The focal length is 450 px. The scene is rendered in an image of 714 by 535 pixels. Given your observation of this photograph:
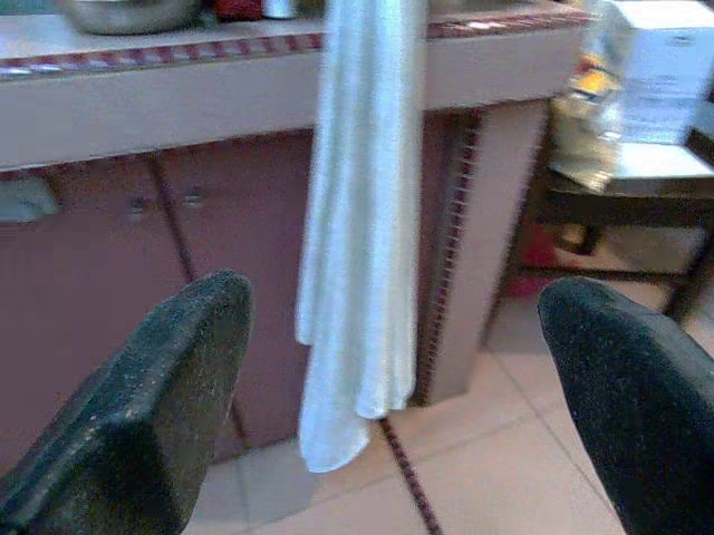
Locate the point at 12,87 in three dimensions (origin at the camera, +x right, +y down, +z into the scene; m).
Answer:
(-0.253, -0.131, 0.331)

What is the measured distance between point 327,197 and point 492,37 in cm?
24.9

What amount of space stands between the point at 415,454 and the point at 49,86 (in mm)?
809

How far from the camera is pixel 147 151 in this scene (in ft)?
1.314

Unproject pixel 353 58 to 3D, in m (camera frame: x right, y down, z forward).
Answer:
(-0.001, -0.175, 0.379)

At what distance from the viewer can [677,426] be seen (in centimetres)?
6.0

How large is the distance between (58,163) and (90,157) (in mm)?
25

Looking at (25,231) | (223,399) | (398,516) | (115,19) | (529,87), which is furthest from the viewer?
(398,516)

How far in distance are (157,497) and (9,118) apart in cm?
39.2

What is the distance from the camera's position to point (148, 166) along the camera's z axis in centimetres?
45.0

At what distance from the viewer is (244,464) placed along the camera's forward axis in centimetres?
87.1

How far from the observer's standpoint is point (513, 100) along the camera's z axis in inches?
20.92

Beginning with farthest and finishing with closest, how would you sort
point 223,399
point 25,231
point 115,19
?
point 25,231 > point 115,19 > point 223,399

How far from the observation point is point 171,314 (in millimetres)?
75

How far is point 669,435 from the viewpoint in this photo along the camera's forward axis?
0.202 feet

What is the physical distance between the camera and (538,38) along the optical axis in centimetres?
49.2

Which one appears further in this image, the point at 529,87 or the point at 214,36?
the point at 529,87

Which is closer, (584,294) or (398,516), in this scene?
(584,294)

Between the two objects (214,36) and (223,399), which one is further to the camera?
(214,36)

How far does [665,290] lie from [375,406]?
929 millimetres

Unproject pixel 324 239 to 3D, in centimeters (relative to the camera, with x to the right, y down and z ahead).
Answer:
(-3.1, -2.5, 45.7)

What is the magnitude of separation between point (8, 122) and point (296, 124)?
22.8 cm

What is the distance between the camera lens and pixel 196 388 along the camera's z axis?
0.071m
